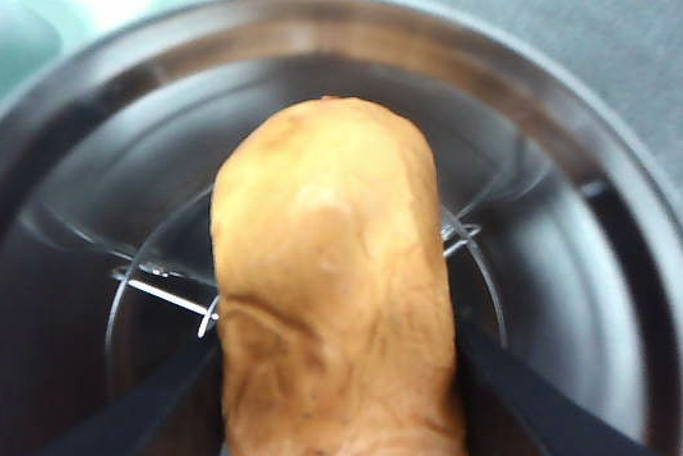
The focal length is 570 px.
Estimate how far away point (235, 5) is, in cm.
10.4
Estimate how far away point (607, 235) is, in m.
0.109
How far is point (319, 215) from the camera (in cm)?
10.7
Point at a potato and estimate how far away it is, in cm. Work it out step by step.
Location: (332, 303)
Edge pixels: (219, 321), (449, 296)
Apparent size = √((449 - 219)² + (321 - 296)²) = 231 px
Physical size ≈ 4.4 cm
Depth = focal length × physical size / apparent size = 570 × 4.4 / 231 = 10.9 cm
